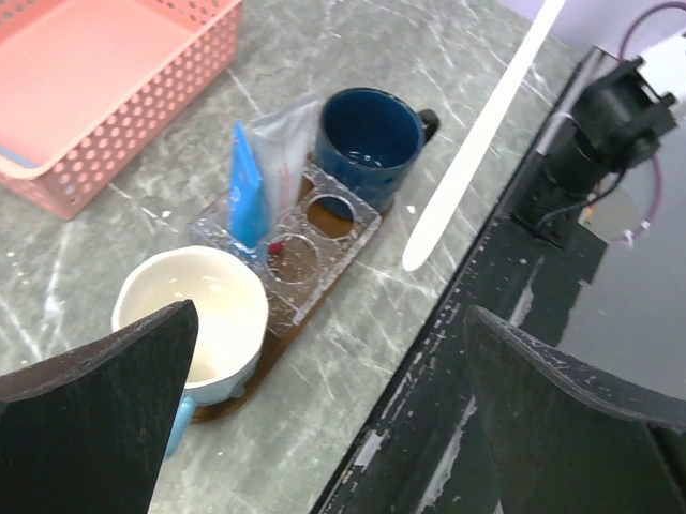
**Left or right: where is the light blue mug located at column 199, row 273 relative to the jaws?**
left

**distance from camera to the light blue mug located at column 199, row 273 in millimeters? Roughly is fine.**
282

